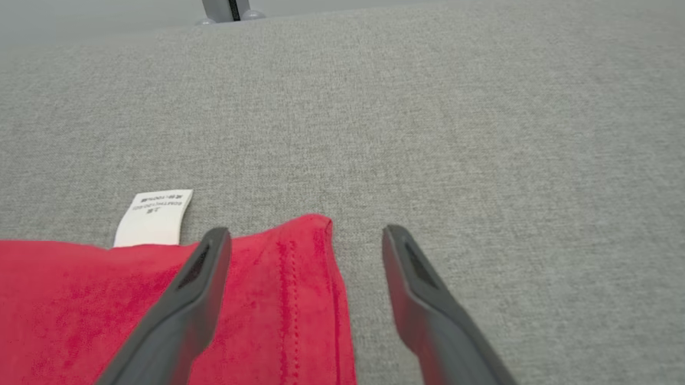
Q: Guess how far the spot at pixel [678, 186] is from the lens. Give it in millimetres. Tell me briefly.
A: 167 mm or so.
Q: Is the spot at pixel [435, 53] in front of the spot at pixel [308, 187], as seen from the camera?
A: No.
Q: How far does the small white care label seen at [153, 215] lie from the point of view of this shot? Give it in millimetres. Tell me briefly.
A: 148 mm, roughly.
